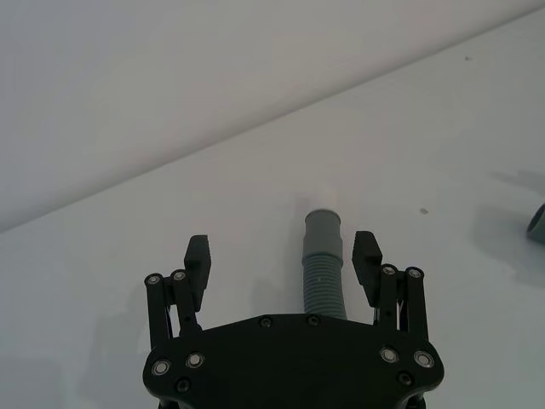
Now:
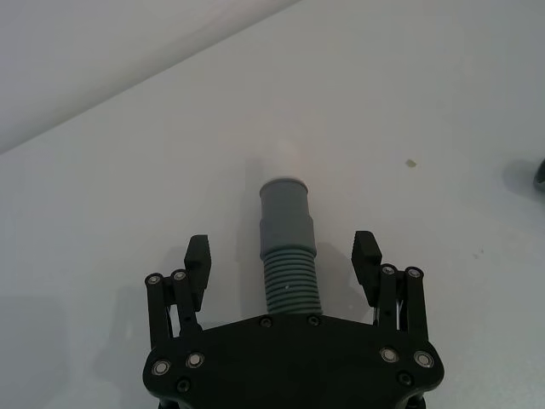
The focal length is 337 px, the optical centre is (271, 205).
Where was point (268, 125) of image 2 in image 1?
[314, 176]
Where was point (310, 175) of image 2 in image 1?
[343, 212]
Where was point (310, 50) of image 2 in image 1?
[349, 125]
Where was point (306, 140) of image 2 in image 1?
[341, 188]
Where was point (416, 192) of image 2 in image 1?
[425, 230]
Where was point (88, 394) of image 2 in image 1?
hidden
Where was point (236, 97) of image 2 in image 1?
[292, 155]
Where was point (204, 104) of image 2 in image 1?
[270, 159]
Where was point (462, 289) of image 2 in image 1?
[456, 303]
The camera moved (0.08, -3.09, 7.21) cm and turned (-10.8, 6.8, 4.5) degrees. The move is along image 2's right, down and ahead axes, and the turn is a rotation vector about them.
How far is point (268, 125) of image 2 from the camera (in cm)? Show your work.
Match in image 1: (314, 176)
Lens distortion: small
With the camera's turn undone = (314, 176) rotated by (10.8, -6.8, -4.5) degrees = (269, 109)
Shift in y = 109 − 125 = -16 px
Pixels from centre = 109 − 205 = -96 px
Depth = (focal length × move down − pixels from centre × move ahead) / shift = (337 × (-3.09) − (-96) × 7.21) / (-16) = (-1041.33 − (-692.16)) / (-16) = -349.17 / (-16) = 21.8 cm
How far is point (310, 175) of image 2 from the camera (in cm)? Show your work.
Match in image 1: (343, 212)
Lens distortion: small
With the camera's turn undone = (343, 212) rotated by (10.8, -6.8, -4.5) degrees = (301, 144)
Shift in y = 144 − 175 = -31 px
Pixels from centre = 144 − 205 = -61 px
Depth = (focal length × move down − pixels from centre × move ahead) / shift = (337 × (-3.09) − (-61) × 7.21) / (-31) = (-1041.33 − (-439.81)) / (-31) = -601.52 / (-31) = 19.4 cm
